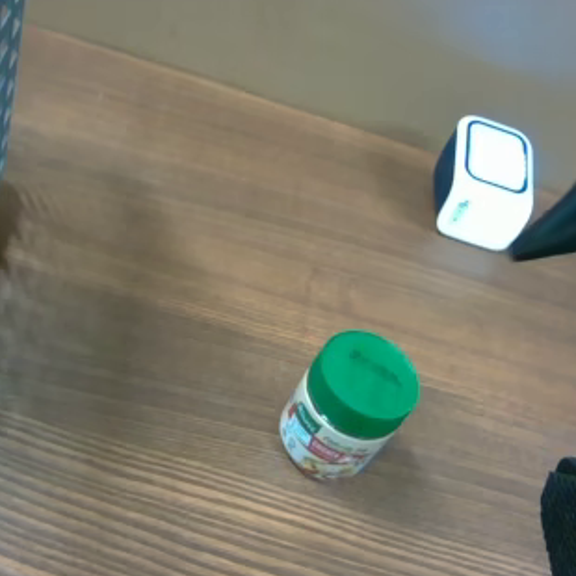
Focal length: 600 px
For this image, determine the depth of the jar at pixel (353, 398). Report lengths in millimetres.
354mm
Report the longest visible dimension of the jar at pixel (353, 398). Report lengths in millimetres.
104mm
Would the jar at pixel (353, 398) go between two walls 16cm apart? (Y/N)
Y
